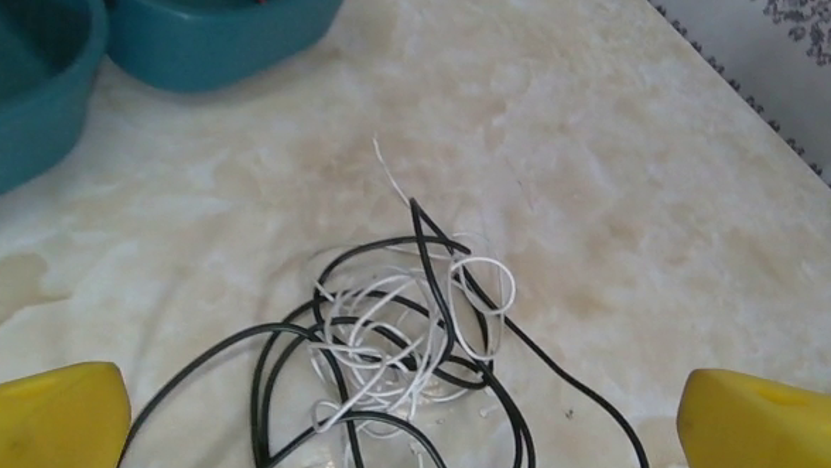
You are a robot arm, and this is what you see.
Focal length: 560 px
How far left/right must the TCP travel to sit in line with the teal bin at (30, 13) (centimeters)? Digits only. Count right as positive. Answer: -17.1
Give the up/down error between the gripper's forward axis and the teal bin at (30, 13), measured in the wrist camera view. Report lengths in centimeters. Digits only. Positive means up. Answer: 3.5
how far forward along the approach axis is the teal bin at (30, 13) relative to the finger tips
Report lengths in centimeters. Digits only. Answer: 19.2
